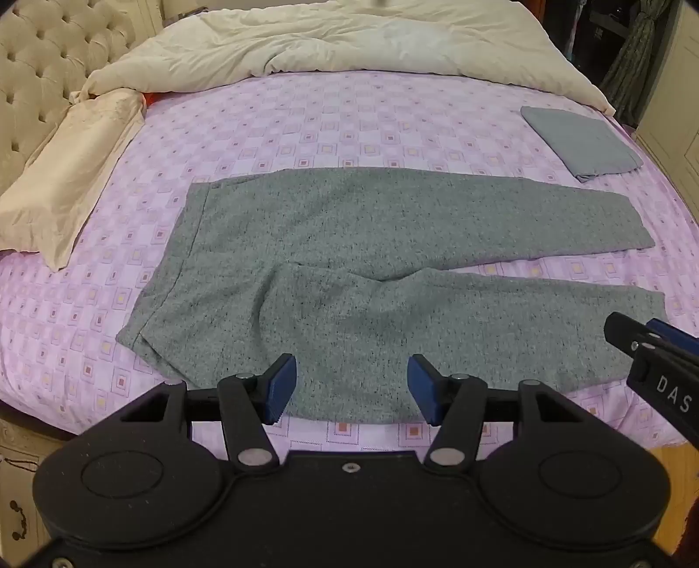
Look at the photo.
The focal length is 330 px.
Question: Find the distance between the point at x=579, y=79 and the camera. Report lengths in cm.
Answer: approximately 66.1 cm

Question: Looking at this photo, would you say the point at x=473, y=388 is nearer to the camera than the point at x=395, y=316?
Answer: yes

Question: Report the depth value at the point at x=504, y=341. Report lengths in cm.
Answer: approximately 35.2 cm

